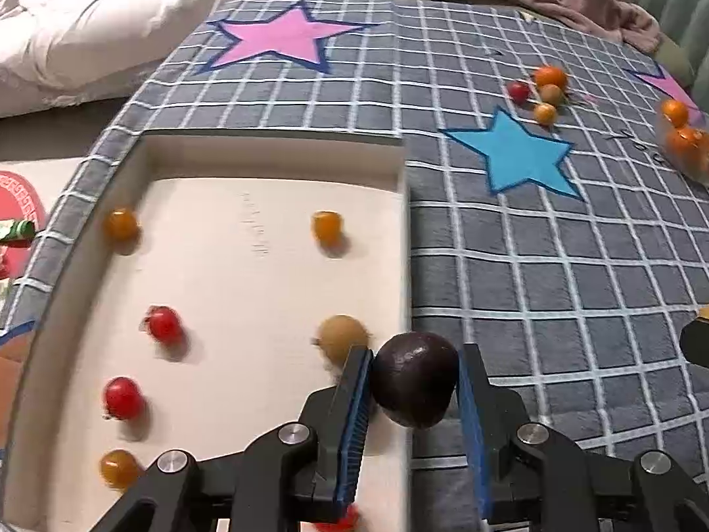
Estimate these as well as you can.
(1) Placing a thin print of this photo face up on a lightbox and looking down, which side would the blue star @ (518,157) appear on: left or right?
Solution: right
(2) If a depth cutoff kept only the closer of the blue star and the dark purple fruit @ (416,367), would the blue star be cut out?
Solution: yes
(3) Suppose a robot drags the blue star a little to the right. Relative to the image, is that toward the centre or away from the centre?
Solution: away from the centre
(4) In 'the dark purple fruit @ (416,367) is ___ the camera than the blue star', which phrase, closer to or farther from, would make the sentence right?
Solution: closer to
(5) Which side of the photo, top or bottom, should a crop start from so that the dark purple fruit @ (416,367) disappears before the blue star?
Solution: bottom
